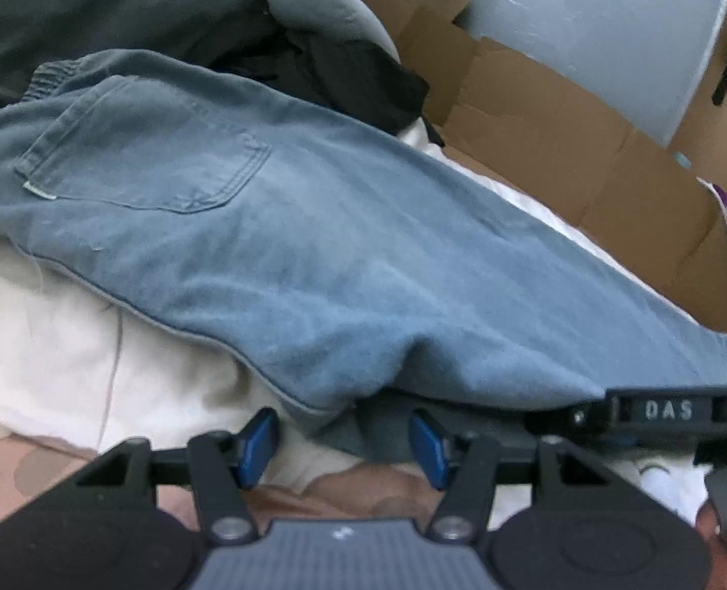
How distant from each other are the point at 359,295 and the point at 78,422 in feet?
0.52

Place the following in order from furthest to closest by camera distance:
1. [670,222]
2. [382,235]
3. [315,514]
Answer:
1. [670,222]
2. [382,235]
3. [315,514]

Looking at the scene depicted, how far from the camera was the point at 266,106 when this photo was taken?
26.7cm

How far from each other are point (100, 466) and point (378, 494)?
0.389ft

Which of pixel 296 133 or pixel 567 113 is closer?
pixel 296 133

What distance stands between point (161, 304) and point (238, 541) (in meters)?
0.14

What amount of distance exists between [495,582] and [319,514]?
0.359 feet

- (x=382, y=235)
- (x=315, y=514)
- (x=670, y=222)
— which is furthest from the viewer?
(x=670, y=222)

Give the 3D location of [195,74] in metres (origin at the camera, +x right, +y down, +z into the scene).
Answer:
(-0.125, -0.169, 0.230)

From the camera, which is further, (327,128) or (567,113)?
(567,113)

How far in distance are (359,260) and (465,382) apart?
10.3 centimetres

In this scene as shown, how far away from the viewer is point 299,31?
0.31 meters

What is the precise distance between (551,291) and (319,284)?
223mm

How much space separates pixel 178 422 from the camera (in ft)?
0.47

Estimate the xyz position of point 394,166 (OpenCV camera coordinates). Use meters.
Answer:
(0.026, -0.108, 0.303)

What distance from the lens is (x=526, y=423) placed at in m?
0.18

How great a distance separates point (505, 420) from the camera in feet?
0.60

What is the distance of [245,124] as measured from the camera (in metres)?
0.26

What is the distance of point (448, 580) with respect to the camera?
4.3cm

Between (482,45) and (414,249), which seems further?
(482,45)

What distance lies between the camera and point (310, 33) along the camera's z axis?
1.021 feet

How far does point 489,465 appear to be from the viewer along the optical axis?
7.9 cm

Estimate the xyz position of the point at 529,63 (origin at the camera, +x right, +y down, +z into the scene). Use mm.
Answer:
(286, -402, 515)
